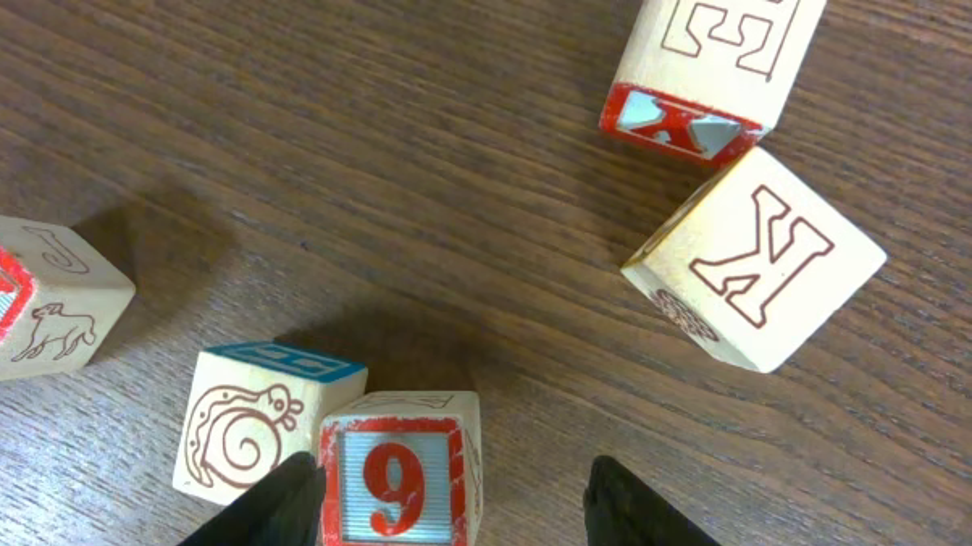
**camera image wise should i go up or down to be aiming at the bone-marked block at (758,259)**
Up

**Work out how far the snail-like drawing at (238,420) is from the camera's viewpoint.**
107 millimeters

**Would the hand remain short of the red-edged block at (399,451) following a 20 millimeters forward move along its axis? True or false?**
False

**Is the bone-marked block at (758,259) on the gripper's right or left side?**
Right

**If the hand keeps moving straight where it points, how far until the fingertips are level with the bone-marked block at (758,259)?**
16 millimeters

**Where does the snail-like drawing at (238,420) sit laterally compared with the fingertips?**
43 millimeters left

